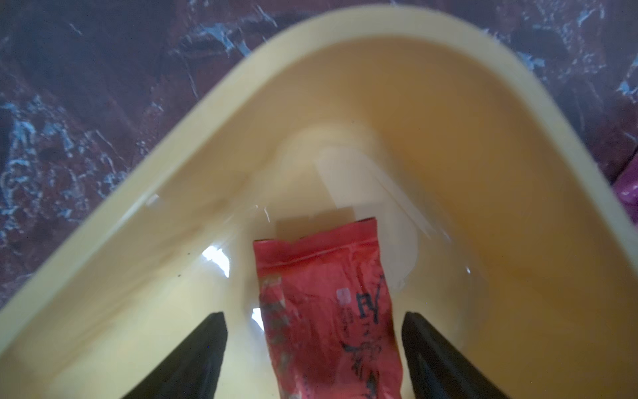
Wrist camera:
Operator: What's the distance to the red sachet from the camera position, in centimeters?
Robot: 8.9 cm
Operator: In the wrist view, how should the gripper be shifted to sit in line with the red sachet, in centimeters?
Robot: right: 0.4 cm, then up: 1.5 cm
